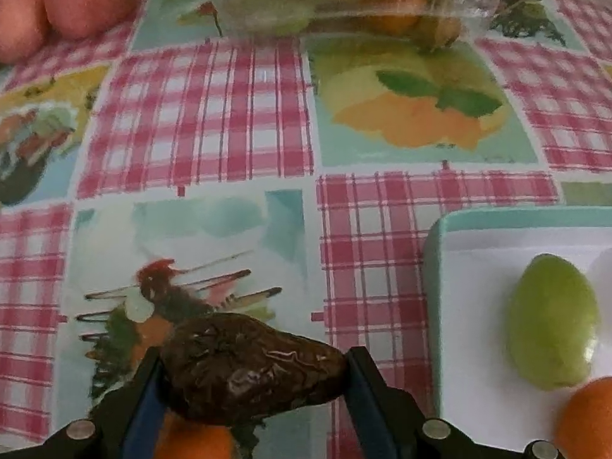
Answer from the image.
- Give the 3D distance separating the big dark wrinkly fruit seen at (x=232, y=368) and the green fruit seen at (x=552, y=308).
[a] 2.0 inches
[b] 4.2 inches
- b
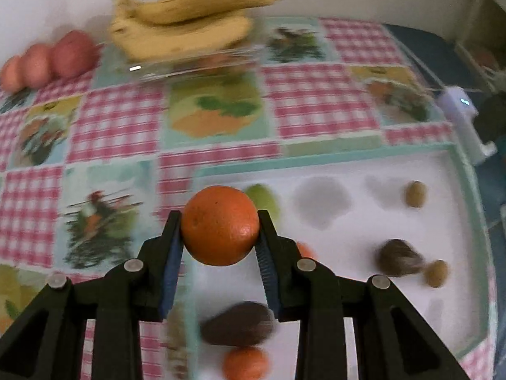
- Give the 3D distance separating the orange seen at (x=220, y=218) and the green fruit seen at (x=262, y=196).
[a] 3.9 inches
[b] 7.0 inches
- a
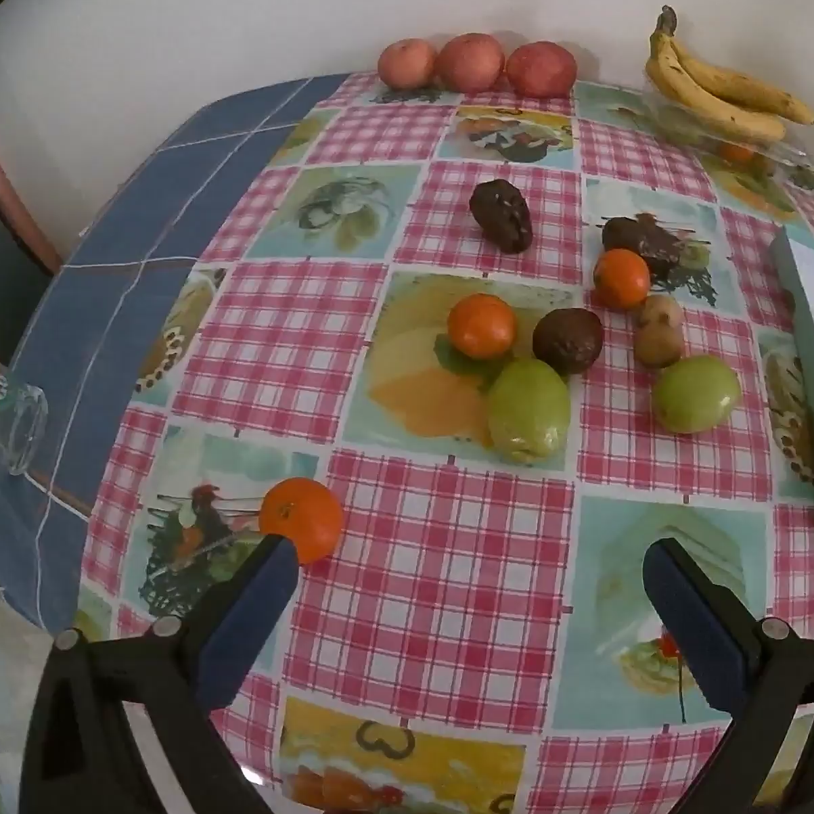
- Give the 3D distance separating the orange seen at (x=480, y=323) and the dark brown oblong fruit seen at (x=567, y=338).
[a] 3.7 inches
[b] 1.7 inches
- b
